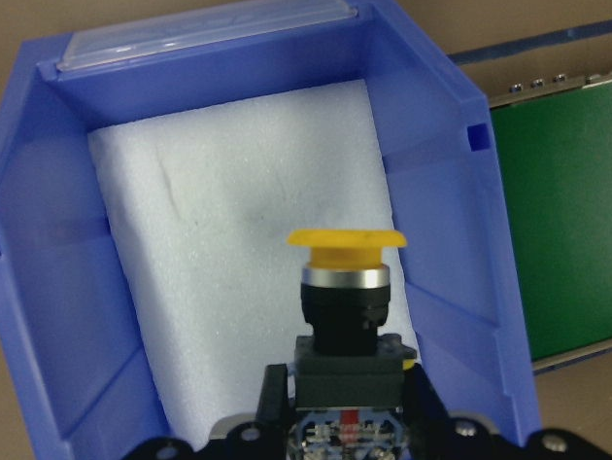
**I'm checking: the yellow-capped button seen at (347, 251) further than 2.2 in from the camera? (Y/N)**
Y

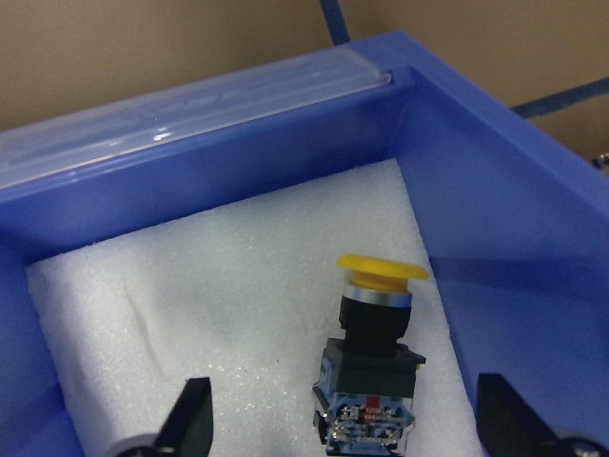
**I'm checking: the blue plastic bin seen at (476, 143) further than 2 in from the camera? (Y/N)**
Y

